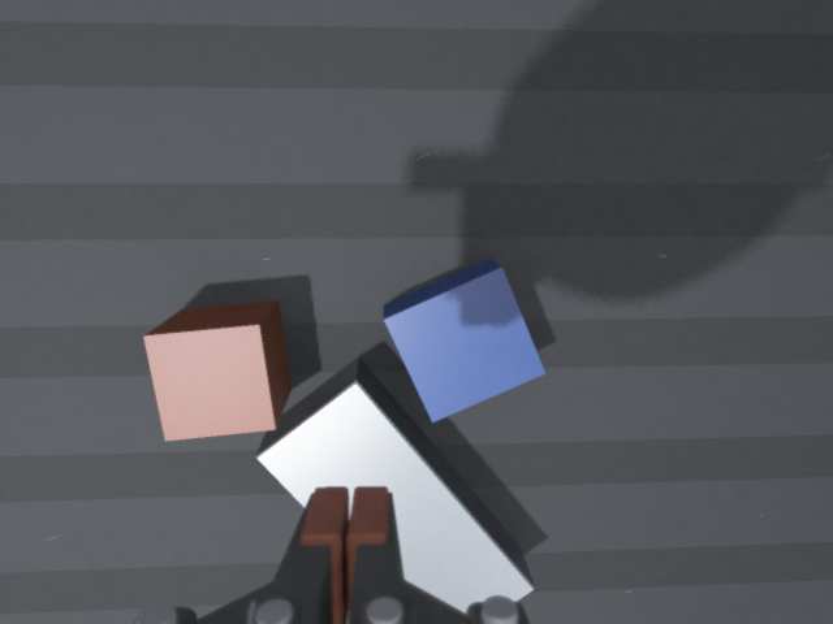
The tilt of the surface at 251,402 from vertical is 90°.
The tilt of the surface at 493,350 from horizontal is 0°.
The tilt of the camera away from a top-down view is 14°.
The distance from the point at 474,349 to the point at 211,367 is 91mm.
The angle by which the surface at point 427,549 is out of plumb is 90°.
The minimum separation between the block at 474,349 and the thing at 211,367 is 40mm.
